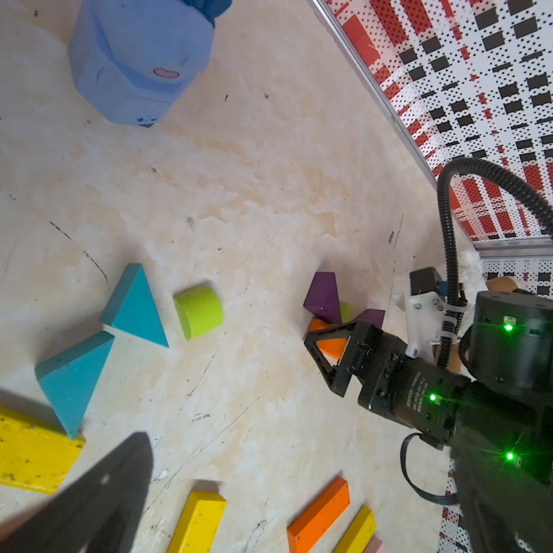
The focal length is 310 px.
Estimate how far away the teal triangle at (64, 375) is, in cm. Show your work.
Actual span ≈ 3.5 cm
Opposite edges: (37, 365), (94, 387)
Span in the image = sqrt((94 - 37)^2 + (387 - 365)^2) = 61 px
Distance = focal length * actual span / span in the image = 310 * 3.5 / 61 = 17.8 cm
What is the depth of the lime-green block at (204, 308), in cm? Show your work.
Actual span ≈ 3.4 cm
Opposite edges: (179, 318), (221, 303)
Span in the image = sqrt((221 - 179)^2 + (318 - 303)^2) = 45 px
Distance = focal length * actual span / span in the image = 310 * 3.4 / 45 = 23.4 cm
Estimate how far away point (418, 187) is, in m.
0.537
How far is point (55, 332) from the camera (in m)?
0.196
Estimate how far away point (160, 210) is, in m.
0.239
